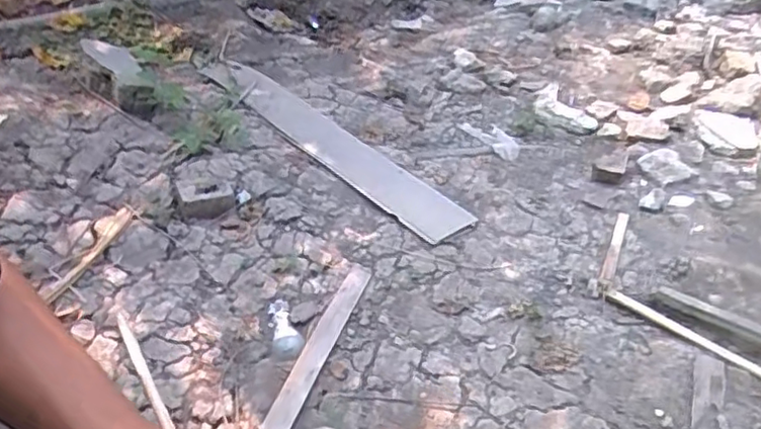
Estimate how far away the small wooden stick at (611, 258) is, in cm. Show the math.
Edges: (621, 213), (603, 293)
Actual span ≈ 15.1 cm
Span in pixels = √((621 - 603)² + (293 - 213)²) = 82 px
Focal length ≈ 640 px
Distance = focal length × actual span / span in pixels = 640 × 15.1 / 82 = 117.9 cm
